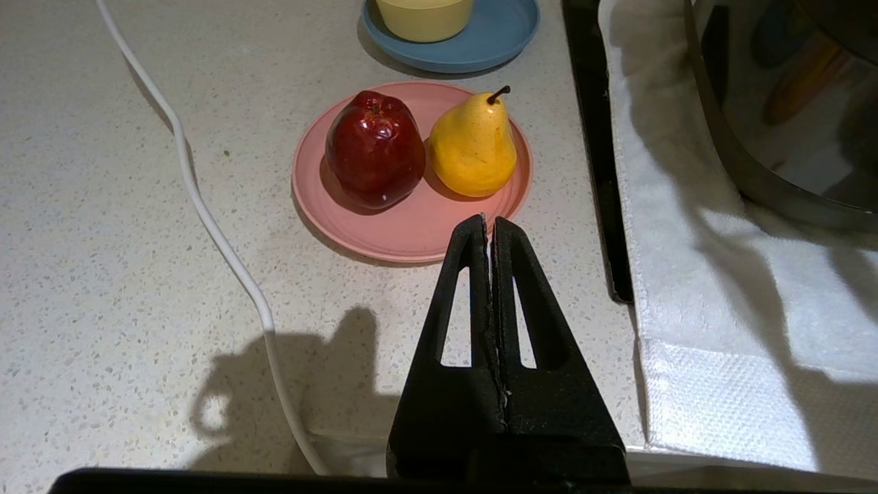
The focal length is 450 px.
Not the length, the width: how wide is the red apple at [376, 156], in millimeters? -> 70 millimeters
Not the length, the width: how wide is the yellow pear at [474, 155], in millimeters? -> 65 millimeters
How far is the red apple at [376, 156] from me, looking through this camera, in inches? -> 12.5 inches
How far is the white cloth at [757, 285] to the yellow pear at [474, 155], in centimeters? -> 23.4 centimeters
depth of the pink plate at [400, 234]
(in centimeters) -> 35.9 centimeters
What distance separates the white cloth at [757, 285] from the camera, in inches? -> 13.1 inches
